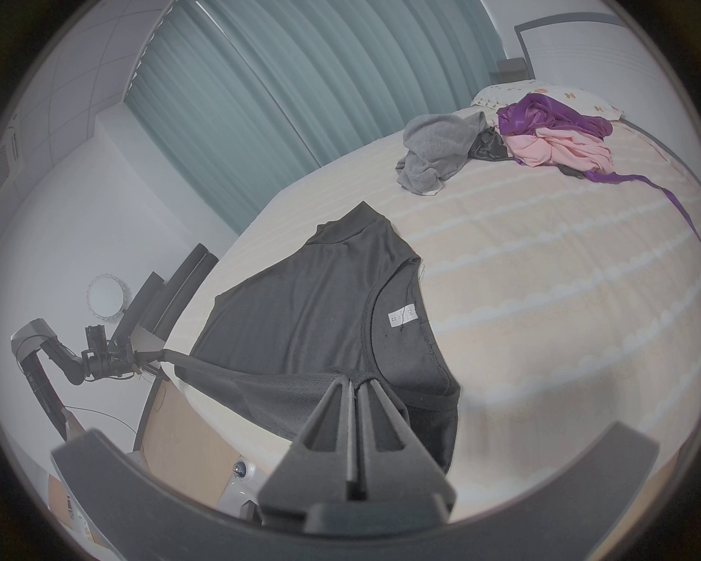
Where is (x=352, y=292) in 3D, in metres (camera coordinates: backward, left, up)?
(-0.269, -0.005, -0.018)

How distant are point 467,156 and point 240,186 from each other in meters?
2.22

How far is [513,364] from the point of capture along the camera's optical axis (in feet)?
0.40

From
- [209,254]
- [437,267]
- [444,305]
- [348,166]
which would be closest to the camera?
[444,305]

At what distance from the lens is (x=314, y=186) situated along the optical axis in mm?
864

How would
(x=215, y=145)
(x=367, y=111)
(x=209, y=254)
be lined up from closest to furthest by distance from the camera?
(x=367, y=111), (x=215, y=145), (x=209, y=254)

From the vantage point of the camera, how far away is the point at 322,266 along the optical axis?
34.7 centimetres

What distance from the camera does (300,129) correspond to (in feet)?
4.21

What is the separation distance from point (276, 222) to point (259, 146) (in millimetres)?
1293

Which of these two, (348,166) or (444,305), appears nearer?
(444,305)

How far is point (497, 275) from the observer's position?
17.6 cm

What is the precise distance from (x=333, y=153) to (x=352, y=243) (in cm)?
146.8

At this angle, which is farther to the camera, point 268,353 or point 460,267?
point 268,353

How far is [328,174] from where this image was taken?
0.91 meters

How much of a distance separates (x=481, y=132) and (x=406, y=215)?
1.038 ft

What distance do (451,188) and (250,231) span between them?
1.02 meters

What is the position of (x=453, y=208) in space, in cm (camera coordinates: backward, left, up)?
(-28.0, -17.2, 11.9)

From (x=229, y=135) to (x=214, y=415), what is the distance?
84.98 inches

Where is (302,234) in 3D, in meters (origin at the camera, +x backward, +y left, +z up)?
(-0.515, 0.133, 0.128)

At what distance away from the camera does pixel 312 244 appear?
41.9 cm

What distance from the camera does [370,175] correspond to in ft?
1.87

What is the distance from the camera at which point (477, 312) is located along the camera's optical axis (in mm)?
168

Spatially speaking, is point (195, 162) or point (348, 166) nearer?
point (348, 166)
